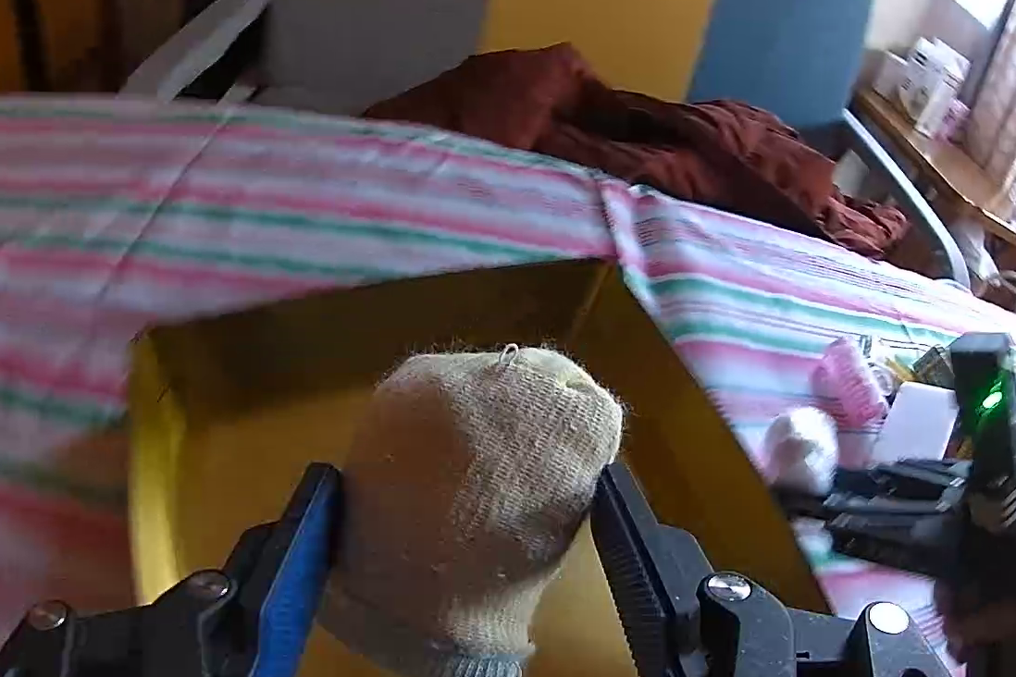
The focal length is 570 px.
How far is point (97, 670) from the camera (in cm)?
6.2
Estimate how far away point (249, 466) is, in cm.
26.9
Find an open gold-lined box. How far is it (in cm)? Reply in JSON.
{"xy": [691, 409], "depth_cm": 29.0}
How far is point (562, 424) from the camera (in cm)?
12.0
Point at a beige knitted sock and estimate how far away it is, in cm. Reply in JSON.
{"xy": [478, 492], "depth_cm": 11.3}
